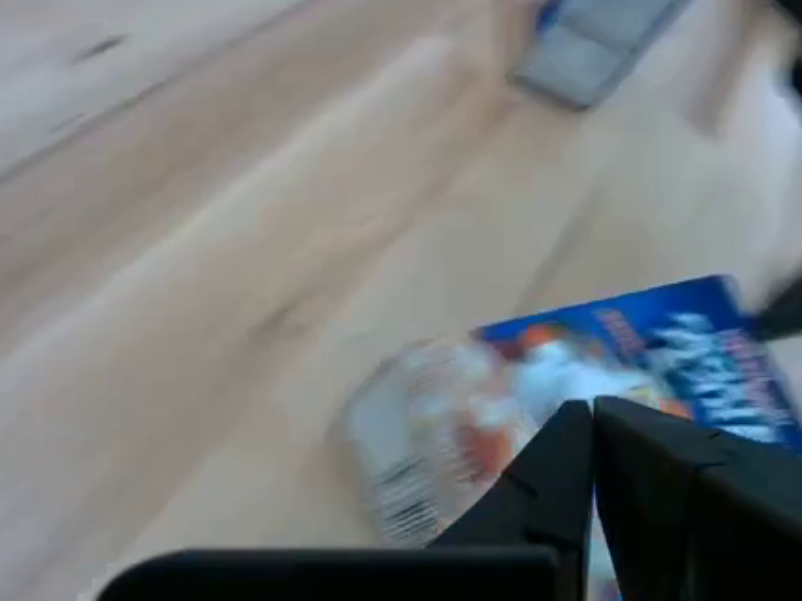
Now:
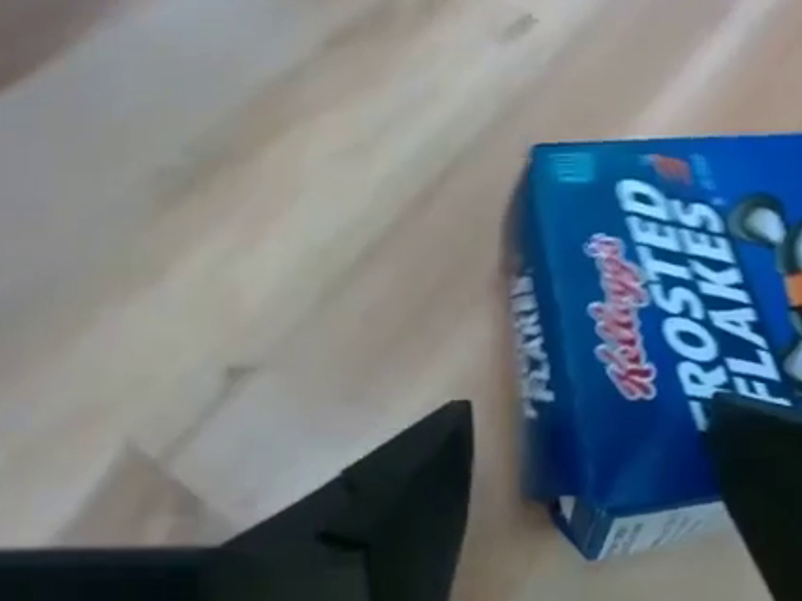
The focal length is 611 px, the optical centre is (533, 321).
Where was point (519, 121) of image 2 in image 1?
[59, 214]
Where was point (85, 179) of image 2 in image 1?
out of view
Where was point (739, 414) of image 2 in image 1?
on the gripper
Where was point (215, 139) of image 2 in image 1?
out of view
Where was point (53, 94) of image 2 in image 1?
out of view
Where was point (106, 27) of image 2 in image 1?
out of view
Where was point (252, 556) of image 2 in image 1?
on the gripper
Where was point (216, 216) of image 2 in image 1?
out of view
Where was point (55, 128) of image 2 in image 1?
out of view
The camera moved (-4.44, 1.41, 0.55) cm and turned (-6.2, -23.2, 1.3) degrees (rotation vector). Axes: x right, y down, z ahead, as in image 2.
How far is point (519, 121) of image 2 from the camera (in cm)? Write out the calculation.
Same point in image 1: (59, 214)
Lens distortion: small
Without the rotation = (59, 214) rotated by (6.2, 23.2, -1.3) degrees = (366, 177)
Disparity in x = 366 - 519 = -153 px
Pixels from centre = 366 - 533 = -167 px
Depth = (focal length · move right - pixels from centre · move ahead) / disparity = (611 · (-4.44) - (-167) · 0.55) / (-153) = (-2712.84 - (-91.85)) / (-153) = -2620.99 / (-153) = 17.1 cm
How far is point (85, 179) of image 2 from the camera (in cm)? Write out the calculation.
Same point in image 1: out of view, so can't triangulate
Depth ≈ 14.2 cm
